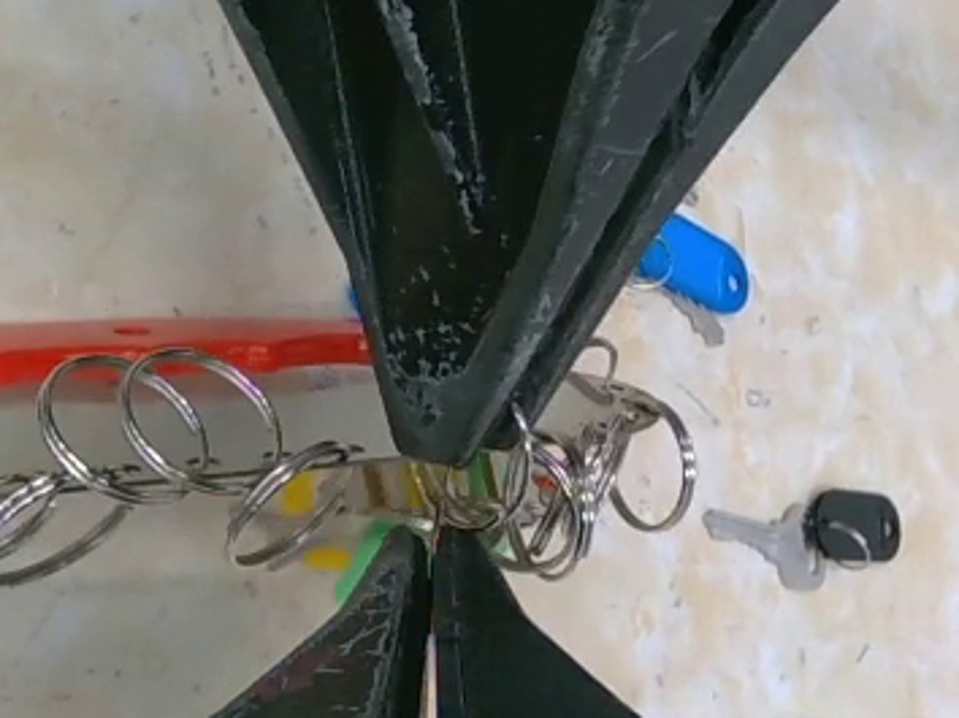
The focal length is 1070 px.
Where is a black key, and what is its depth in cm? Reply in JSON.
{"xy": [849, 526], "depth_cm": 32.7}
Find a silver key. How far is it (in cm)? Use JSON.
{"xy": [781, 540], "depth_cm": 31.8}
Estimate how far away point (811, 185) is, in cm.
34.4
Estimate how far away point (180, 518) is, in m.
0.21
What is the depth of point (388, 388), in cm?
13.9
